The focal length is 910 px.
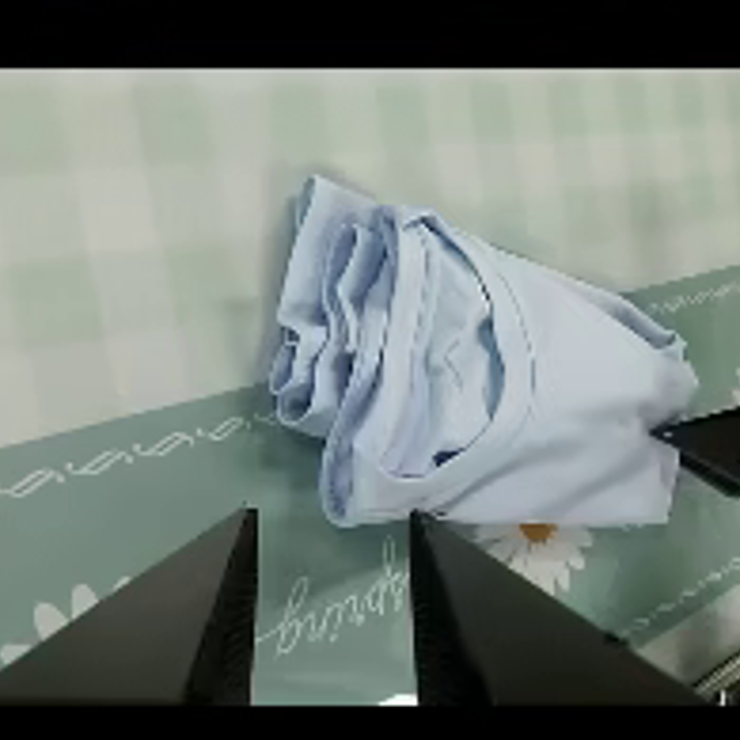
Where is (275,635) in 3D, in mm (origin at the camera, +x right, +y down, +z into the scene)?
(-50, 141, 479)

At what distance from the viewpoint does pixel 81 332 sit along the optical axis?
0.422 m

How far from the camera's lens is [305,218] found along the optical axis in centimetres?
49.4

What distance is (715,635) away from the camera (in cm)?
73.6

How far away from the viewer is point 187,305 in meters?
0.457

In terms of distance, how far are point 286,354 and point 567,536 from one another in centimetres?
26.1

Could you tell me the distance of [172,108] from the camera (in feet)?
1.506

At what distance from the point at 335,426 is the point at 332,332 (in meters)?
0.051

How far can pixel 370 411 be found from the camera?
45.1 cm

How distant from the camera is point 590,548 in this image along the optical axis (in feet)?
2.115

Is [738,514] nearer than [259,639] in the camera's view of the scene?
No

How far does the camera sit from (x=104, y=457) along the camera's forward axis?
1.397 feet

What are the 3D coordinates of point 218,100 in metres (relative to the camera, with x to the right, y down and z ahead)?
(-0.079, -0.140, 0.476)

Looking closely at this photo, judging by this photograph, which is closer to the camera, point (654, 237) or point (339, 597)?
point (339, 597)

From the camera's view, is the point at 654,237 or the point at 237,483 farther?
the point at 654,237

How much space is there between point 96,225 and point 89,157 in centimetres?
3.2

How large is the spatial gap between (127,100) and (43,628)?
252 mm

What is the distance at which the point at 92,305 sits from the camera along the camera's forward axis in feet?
1.398

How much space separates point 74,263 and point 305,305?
0.417 feet

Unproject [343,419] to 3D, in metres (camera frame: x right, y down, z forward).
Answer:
(-0.013, 0.025, 0.457)

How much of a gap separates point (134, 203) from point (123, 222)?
0.012 m
